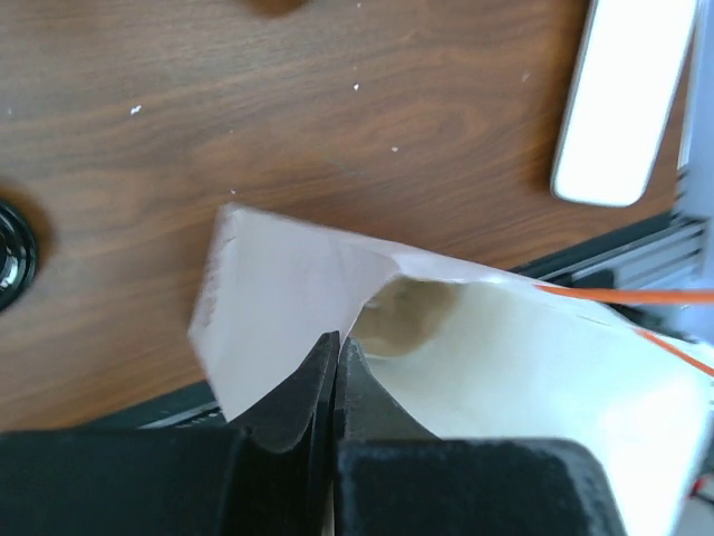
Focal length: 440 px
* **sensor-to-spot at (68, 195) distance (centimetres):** 30.5
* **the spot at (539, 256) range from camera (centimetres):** 52.4
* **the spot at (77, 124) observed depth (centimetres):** 29.6
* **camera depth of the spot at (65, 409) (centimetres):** 34.5
